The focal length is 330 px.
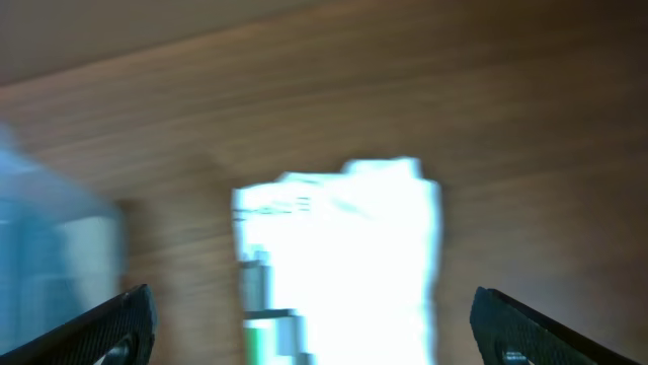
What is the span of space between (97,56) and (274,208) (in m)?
0.290

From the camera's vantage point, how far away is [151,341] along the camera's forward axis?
3.67 inches

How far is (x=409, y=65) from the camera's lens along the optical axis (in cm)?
34.7

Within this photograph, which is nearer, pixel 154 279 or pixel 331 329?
pixel 331 329

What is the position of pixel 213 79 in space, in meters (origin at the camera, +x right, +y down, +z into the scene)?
(-0.118, -0.111, 0.358)

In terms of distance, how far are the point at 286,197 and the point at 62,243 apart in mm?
196

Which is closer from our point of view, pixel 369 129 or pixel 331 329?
pixel 331 329

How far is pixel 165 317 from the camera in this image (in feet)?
0.930

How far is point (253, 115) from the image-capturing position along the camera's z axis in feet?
1.117

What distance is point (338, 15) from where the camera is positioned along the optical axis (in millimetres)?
373

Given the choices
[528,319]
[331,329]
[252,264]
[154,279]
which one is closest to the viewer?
[528,319]

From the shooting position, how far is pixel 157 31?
0.361 m

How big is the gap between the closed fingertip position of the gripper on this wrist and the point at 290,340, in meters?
0.167

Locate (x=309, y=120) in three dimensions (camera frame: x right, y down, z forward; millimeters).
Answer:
(-12, -62, 334)

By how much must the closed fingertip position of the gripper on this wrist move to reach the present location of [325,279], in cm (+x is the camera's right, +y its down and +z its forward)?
(0.4, 4.0, 15.7)

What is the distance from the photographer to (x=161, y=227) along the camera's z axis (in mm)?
309

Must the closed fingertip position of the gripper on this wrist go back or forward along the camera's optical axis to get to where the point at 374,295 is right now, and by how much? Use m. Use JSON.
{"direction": "forward", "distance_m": 0.153}

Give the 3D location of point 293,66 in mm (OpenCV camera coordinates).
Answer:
(-30, -124, 356)

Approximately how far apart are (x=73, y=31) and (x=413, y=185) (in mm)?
375

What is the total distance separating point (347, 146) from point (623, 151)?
0.257m

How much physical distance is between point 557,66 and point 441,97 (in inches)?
4.96

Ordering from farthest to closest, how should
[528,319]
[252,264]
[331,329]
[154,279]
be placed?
[154,279], [252,264], [331,329], [528,319]

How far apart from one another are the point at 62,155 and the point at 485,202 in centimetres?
42.5

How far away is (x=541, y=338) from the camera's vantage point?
0.222 ft

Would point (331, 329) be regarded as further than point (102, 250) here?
No

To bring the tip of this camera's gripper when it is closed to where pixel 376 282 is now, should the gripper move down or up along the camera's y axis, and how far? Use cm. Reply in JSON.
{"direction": "down", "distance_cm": 4.3}

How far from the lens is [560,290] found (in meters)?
0.271
